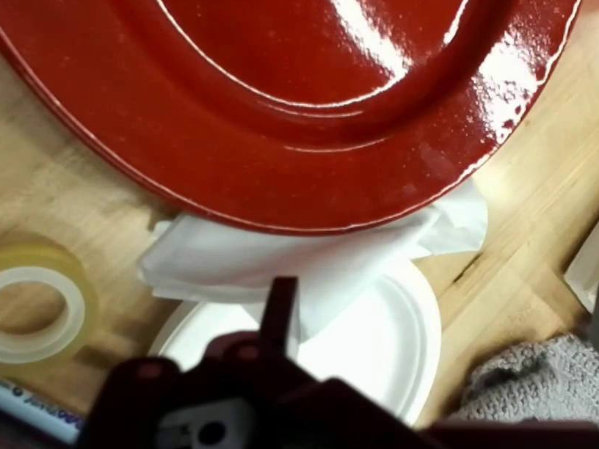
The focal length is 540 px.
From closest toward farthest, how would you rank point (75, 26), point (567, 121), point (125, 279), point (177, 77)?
1. point (75, 26)
2. point (177, 77)
3. point (125, 279)
4. point (567, 121)

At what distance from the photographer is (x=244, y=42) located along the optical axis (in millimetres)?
205

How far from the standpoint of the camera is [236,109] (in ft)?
0.67

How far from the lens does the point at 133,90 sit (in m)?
0.18

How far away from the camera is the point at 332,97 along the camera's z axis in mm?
226

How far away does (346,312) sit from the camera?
0.830 feet

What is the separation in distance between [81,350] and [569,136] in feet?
0.95

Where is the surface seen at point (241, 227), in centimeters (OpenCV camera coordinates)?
(-2.1, 0.1, 20.3)

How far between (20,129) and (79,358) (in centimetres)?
8.8

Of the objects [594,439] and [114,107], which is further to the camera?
[114,107]

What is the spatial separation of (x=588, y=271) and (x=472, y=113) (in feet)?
0.51

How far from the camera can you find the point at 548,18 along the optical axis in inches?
9.54

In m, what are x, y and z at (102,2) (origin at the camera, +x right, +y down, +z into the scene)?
(-0.060, -0.068, 0.172)

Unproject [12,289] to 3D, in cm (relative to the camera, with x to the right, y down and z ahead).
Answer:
(-9.7, 2.2, 19.2)

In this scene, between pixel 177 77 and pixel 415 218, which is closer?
pixel 177 77

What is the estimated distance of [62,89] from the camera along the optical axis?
166 mm

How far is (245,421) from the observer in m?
0.11

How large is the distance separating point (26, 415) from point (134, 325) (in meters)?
0.05

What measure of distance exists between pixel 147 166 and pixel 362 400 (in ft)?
0.40

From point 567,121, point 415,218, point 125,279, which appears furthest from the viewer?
point 567,121

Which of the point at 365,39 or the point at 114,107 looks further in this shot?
the point at 365,39

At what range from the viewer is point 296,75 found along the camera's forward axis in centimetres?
21.7

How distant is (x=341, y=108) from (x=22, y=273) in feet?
0.44
